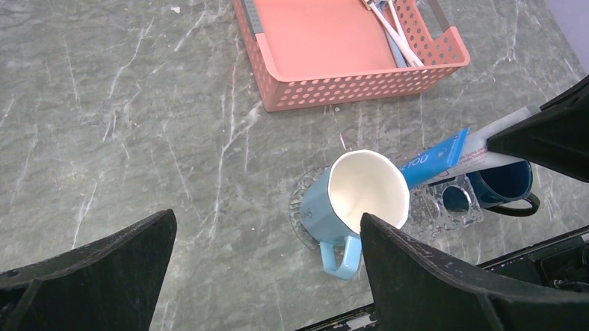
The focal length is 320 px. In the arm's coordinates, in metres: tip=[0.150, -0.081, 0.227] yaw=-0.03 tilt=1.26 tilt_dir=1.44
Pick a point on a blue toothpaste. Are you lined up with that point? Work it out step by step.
Blue toothpaste: at (440, 157)
Going straight down, the gripper lands at: (215, 265)
Offset right in the picture ≈ 0.182 m
Offset up in the picture ≈ 0.091 m
Picture right, in the arm's axes = (cos(yaw), sin(yaw)) = (cos(-0.03), sin(-0.03)) = (1.000, -0.030)
Picture up, in the arm's axes = (-sin(yaw), cos(yaw)) = (0.030, 1.000)
Move = offset right × picture right + offset up × picture up = 0.182 × (1.000, -0.030) + 0.091 × (0.030, 1.000) = (0.185, 0.086) m
Goal = tip + move = (0.150, -0.081) + (0.185, 0.086) = (0.335, 0.005) m
Length of the move = √(0.185² + 0.086²) = 0.204 m
Lined up (within 0.02 m)? 0.204 ≥ 0.02, so no
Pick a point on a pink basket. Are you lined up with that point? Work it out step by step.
Pink basket: at (317, 45)
Going straight down, the gripper lands at: (215, 265)
Offset right in the picture ≈ 0.122 m
Offset up in the picture ≈ 0.323 m
Picture right, in the arm's axes = (cos(yaw), sin(yaw)) = (cos(-0.03), sin(-0.03)) = (1.000, -0.030)
Picture up, in the arm's axes = (-sin(yaw), cos(yaw)) = (0.030, 1.000)
Move = offset right × picture right + offset up × picture up = 0.122 × (1.000, -0.030) + 0.323 × (0.030, 1.000) = (0.132, 0.319) m
Goal = tip + move = (0.150, -0.081) + (0.132, 0.319) = (0.282, 0.238) m
Length of the move = √(0.132² + 0.319²) = 0.345 m
Lined up (within 0.02 m)? 0.345 ≥ 0.02, so no
